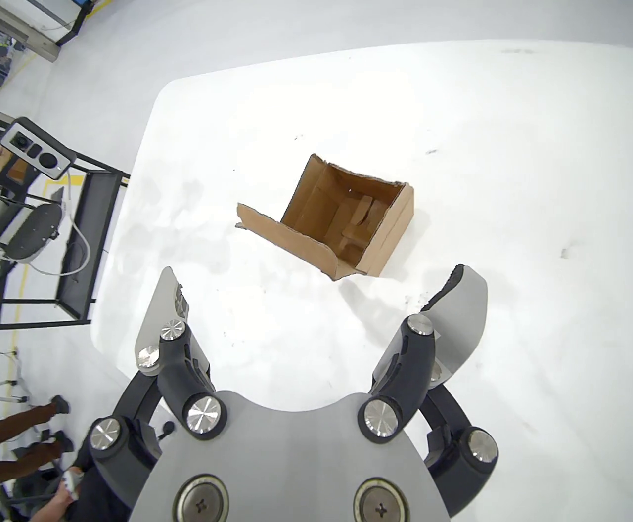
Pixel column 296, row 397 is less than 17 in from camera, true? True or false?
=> true
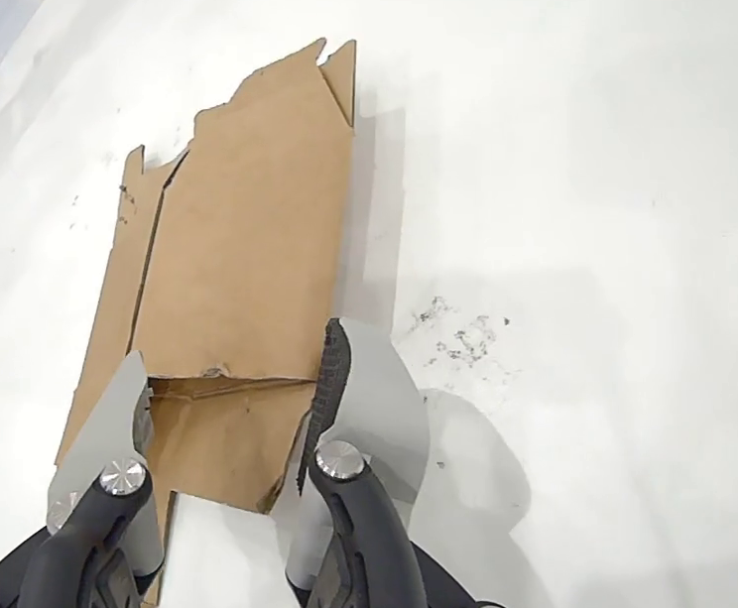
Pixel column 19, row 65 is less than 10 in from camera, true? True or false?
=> false
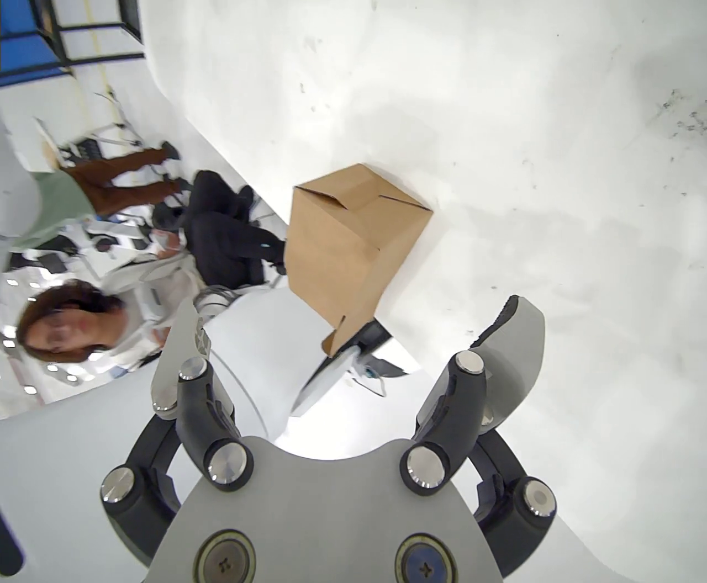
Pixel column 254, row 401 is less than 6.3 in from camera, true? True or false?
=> false
